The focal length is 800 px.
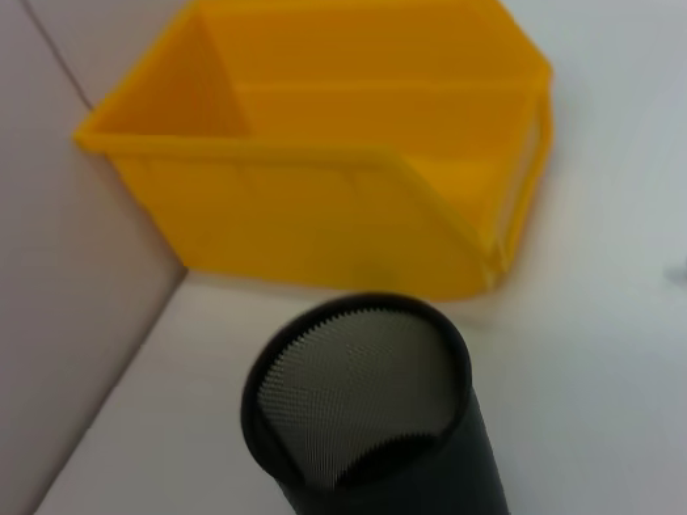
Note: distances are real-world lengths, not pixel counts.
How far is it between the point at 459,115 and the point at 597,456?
0.703 feet

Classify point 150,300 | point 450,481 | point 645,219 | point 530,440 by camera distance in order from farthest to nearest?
point 150,300 → point 645,219 → point 530,440 → point 450,481

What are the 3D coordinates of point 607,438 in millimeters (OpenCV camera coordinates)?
(115, 79, 354)

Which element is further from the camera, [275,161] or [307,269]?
[307,269]

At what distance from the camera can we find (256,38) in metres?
0.49

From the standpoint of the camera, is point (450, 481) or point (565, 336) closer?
point (450, 481)

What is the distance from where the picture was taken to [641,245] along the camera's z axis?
0.42 m

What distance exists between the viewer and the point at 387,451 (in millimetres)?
368

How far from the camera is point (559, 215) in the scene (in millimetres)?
454

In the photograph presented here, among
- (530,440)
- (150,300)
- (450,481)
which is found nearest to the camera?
(450,481)

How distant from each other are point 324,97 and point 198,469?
23.9cm

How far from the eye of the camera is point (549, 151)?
493 mm

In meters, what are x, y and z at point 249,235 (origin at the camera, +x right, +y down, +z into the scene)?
(-0.052, -0.012, 0.442)

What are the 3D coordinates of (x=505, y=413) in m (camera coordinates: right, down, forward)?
(0.076, 0.073, 0.376)

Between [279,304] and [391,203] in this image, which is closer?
[391,203]

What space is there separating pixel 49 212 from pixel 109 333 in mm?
83

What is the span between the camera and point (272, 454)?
0.946ft

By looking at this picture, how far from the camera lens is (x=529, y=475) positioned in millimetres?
352

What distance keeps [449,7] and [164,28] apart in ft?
0.57

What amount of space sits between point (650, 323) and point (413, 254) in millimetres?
117

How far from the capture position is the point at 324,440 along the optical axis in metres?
0.34

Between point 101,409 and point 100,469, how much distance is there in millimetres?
43

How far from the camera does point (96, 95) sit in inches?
17.17
